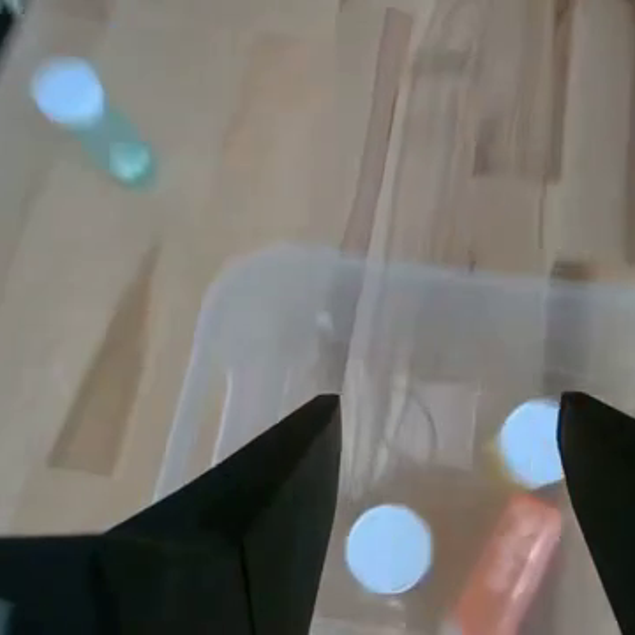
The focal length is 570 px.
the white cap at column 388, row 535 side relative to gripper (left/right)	Left
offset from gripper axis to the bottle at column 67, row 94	15.0 cm to the left, 5.9 cm up
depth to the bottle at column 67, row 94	23.5 cm
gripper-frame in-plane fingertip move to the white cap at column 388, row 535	1.5 cm to the left, 7.0 cm down
